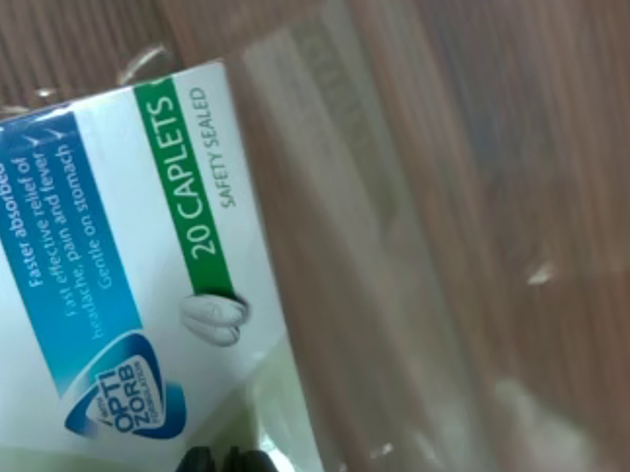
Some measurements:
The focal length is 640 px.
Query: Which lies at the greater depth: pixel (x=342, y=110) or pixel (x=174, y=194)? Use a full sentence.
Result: Depth comparison of pixel (x=342, y=110) and pixel (x=174, y=194): the farther is pixel (x=342, y=110).
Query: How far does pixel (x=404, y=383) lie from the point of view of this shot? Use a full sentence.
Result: Pixel (x=404, y=383) is at a depth of 140 millimeters.
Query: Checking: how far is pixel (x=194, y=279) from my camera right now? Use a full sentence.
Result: Pixel (x=194, y=279) has a depth from the camera of 95 millimeters.
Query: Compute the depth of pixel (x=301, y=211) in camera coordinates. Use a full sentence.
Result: Pixel (x=301, y=211) is at a depth of 126 millimeters.
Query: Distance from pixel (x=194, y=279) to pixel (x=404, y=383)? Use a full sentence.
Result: The distance from pixel (x=404, y=383) to pixel (x=194, y=279) is 63 millimeters.
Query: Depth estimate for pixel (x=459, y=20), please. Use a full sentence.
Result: Pixel (x=459, y=20) has a depth from the camera of 130 millimeters.
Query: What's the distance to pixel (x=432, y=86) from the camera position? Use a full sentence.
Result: The z-distance from the camera to pixel (x=432, y=86) is 131 millimeters.
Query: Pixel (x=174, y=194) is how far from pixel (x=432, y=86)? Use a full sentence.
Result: The real-world distance between pixel (x=432, y=86) and pixel (x=174, y=194) is approximately 63 millimeters.
